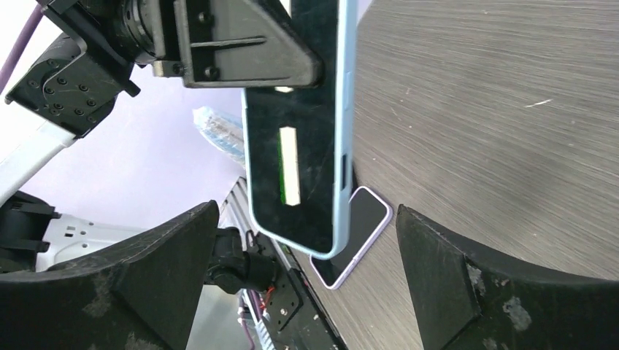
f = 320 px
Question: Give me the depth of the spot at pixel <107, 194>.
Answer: 69.3 centimetres

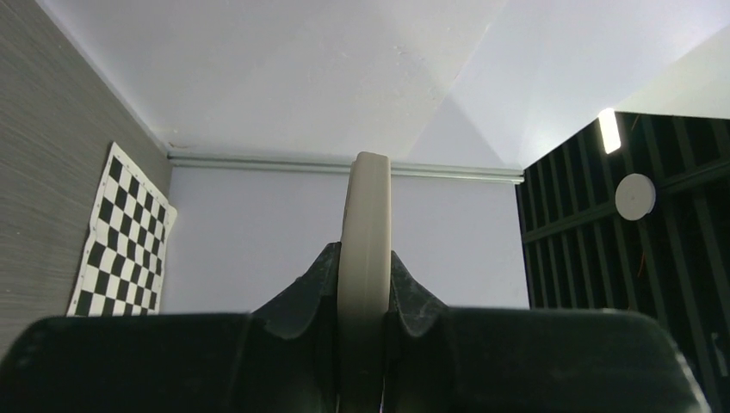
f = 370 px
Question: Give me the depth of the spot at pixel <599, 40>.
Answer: 58.1 centimetres

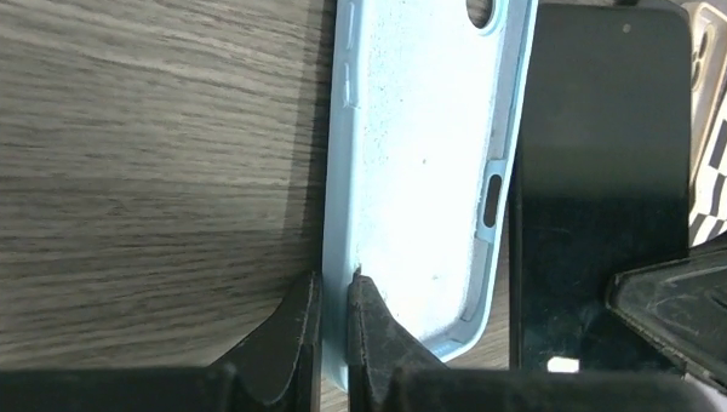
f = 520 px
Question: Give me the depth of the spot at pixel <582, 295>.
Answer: 19.7 centimetres

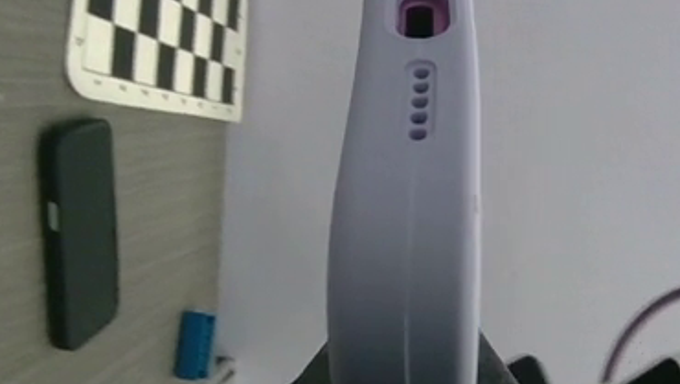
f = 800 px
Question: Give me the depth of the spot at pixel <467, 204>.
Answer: 7.5 centimetres

